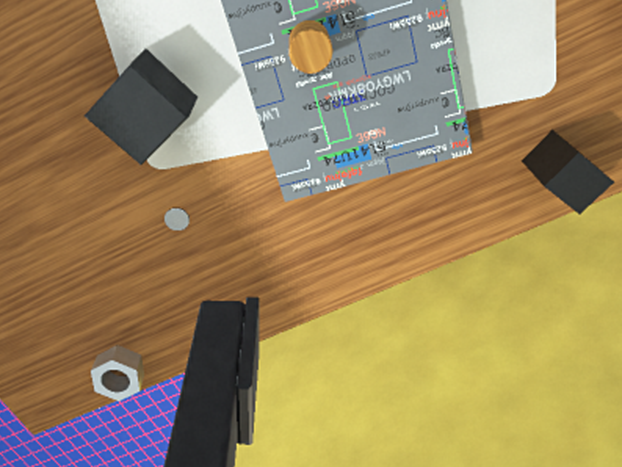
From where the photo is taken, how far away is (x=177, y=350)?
0.545 metres

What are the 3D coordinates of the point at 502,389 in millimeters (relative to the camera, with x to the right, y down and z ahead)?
(233, 190, 805)

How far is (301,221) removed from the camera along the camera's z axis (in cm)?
49.1

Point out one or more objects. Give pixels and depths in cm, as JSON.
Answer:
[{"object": "cylinder", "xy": [309, 47], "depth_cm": 38.2}, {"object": "coin", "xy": [177, 218], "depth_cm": 48.4}, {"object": "block", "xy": [143, 107], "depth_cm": 39.6}, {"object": "nut", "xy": [115, 381], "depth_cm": 54.9}, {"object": "book", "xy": [376, 61], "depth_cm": 42.1}]

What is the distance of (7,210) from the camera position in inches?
18.84

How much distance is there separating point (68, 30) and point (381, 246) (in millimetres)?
276

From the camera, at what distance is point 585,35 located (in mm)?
434

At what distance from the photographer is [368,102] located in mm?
433

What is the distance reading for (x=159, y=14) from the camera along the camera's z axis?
0.416 metres

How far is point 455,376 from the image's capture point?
856mm

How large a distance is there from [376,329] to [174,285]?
1.805 feet

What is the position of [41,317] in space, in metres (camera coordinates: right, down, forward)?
(-0.225, 0.070, 0.525)

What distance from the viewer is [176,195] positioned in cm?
47.7
